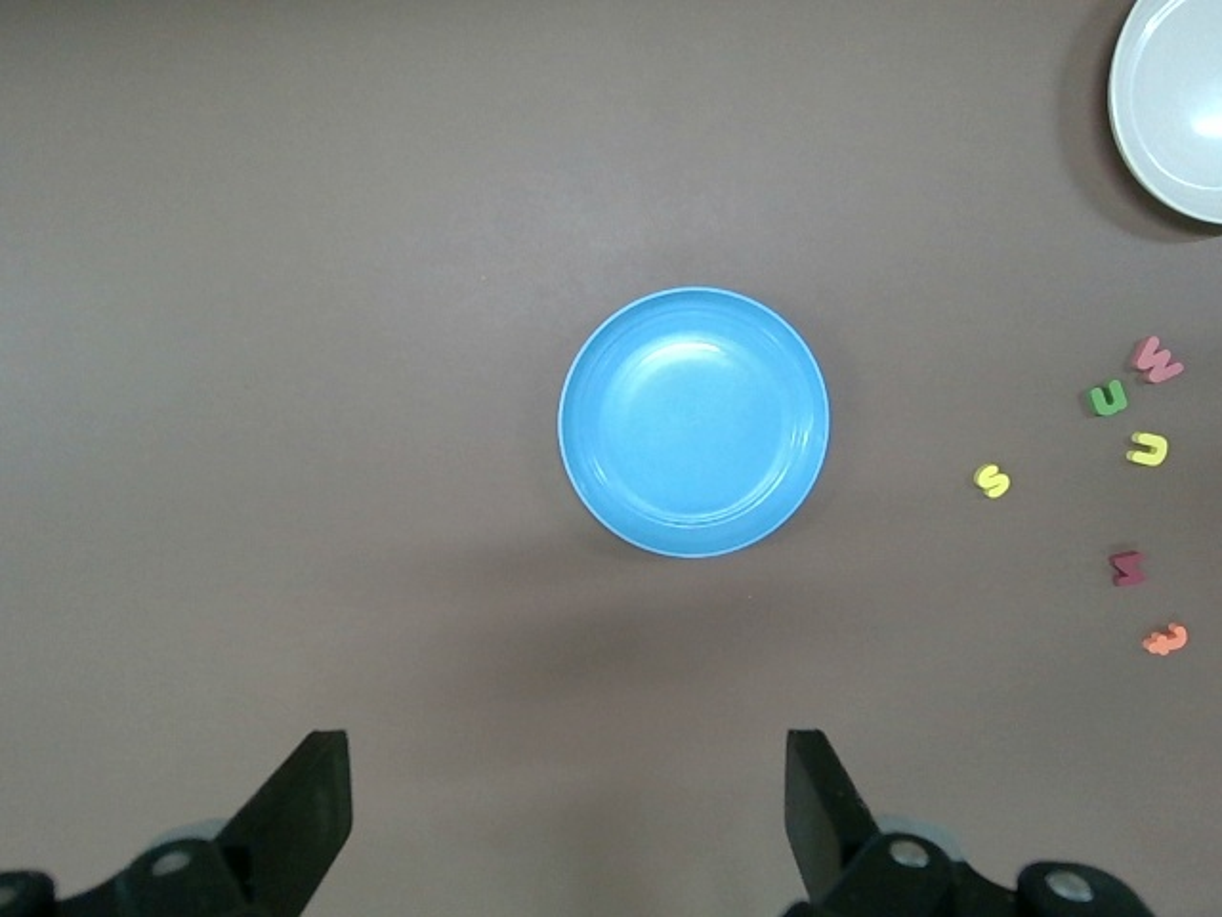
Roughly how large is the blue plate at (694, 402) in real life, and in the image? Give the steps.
Real span ~ 19.8 cm
Edge pixels: (558, 423), (829, 423)
Apparent span = 829 - 558 = 271 px
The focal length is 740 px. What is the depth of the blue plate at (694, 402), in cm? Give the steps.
Distance = focal length * real span / apparent span = 740 * 19.8 / 271 = 54.1 cm
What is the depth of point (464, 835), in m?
0.610
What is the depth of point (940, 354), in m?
0.555
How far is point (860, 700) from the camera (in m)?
0.591
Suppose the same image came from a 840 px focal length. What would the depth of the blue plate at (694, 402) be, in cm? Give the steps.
Distance = focal length * real span / apparent span = 840 * 19.8 / 271 = 61.4 cm
